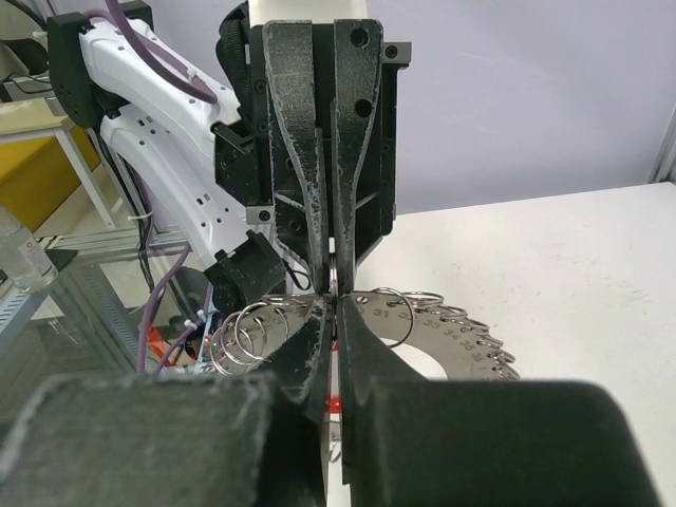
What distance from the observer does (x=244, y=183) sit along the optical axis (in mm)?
324

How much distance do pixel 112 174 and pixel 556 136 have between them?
0.804m

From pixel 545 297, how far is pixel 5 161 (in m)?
2.981

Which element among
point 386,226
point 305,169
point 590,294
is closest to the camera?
point 305,169

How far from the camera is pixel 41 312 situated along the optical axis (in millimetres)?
765

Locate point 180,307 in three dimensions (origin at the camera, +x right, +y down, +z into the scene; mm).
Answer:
(-355, 114, 912)

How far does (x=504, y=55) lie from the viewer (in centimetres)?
66.1

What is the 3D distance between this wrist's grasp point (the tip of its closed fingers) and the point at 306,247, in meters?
0.048

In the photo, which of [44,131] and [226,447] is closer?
[226,447]

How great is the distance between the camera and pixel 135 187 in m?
0.742

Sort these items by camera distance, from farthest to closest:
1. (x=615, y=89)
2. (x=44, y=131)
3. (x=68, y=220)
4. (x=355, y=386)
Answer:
(x=68, y=220) > (x=44, y=131) > (x=615, y=89) > (x=355, y=386)

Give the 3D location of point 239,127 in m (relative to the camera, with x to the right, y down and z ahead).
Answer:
(-0.080, -0.103, 0.327)

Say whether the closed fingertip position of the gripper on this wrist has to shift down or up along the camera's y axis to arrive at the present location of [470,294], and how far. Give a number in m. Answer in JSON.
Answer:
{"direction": "down", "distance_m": 0.036}

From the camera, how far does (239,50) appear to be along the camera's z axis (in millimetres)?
250

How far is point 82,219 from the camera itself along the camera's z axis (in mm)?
2527

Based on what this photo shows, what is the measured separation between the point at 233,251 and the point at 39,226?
2.687m

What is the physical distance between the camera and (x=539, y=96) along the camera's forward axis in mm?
704

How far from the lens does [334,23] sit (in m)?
0.177

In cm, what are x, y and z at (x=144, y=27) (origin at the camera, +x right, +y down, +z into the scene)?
(-18.5, -21.6, 38.5)

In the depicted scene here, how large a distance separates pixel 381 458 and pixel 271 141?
0.177 m

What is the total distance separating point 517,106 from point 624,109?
0.654ft

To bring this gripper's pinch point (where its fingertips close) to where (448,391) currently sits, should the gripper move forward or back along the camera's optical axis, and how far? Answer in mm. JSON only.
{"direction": "back", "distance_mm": 116}

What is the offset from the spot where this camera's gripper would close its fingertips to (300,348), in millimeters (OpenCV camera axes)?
(-8, 4, -54)

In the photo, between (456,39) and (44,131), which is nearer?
(456,39)

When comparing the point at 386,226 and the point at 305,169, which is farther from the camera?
the point at 386,226

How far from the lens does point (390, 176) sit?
0.688 feet

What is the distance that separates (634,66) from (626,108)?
0.238 ft
